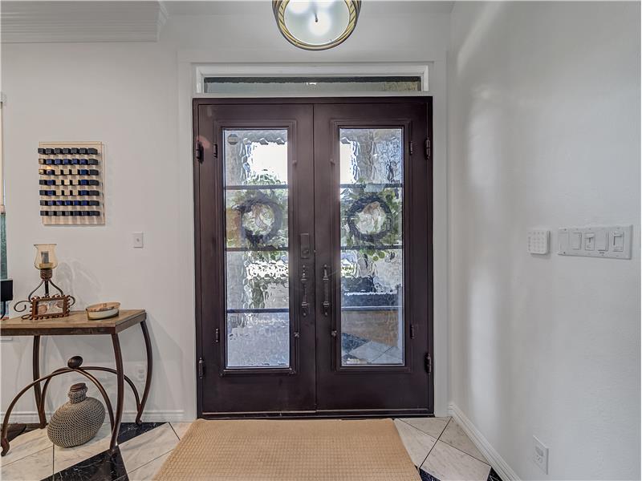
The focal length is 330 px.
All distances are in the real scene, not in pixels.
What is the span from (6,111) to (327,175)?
7.31 feet

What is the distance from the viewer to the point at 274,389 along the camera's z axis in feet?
7.51

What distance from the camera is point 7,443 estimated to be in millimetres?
1962

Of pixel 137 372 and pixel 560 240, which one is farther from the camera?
pixel 137 372

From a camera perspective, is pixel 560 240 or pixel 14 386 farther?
pixel 14 386

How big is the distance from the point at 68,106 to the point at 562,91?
9.39 feet

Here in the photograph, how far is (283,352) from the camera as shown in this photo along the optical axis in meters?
2.31

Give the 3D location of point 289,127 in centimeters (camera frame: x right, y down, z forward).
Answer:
(-22, -77, 226)

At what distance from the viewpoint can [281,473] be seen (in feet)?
4.74

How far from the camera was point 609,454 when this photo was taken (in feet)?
3.62

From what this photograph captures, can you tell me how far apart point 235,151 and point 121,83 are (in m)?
0.90

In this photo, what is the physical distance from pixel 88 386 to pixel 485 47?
3323mm

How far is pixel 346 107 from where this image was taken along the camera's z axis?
7.45 ft

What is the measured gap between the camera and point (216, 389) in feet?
7.50

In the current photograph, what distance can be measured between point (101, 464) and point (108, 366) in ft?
2.11

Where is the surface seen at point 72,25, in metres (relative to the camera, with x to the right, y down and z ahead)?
(-1.63, -1.42, 2.17)

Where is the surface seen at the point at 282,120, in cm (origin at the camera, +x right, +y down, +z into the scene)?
(-26, -82, 226)

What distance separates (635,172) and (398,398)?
6.19 ft

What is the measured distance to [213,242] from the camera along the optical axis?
227 cm

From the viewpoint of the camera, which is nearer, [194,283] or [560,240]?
[560,240]

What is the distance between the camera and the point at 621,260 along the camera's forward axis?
1057 mm
